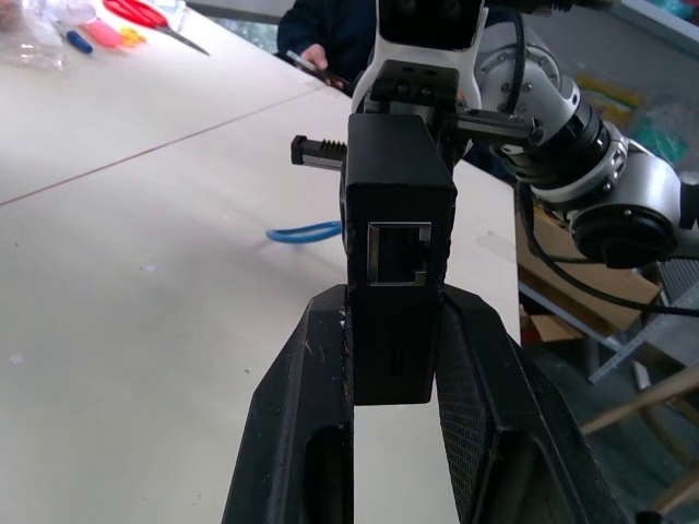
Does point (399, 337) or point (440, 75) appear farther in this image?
point (440, 75)

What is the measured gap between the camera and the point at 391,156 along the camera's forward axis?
0.309 ft

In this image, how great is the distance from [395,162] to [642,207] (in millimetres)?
250

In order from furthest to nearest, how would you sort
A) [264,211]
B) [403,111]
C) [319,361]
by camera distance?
[264,211] > [403,111] > [319,361]

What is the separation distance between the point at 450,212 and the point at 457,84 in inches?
4.81

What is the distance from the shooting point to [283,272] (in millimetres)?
307

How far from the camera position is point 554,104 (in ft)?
0.835

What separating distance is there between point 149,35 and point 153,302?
1.488 feet

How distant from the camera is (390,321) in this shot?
0.089 metres

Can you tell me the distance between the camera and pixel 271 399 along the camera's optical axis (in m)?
0.064

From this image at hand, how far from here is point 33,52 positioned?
370 millimetres

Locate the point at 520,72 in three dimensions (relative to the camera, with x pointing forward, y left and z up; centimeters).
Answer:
(24.0, -9.5, 10.7)

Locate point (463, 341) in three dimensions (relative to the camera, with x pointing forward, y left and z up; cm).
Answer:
(7.4, -1.9, -1.3)

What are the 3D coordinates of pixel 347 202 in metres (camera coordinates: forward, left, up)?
(0.084, 0.001, 0.012)

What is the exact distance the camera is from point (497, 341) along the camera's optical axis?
0.238 feet

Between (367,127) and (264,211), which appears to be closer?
(367,127)

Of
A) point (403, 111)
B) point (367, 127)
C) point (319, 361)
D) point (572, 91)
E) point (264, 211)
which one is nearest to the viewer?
point (319, 361)

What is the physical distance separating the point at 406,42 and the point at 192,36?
0.540m

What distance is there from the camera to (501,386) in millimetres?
64

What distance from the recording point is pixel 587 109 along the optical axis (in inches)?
10.46

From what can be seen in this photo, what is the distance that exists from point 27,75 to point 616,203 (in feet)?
1.500

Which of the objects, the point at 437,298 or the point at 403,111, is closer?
the point at 437,298

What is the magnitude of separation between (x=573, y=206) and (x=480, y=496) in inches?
10.88
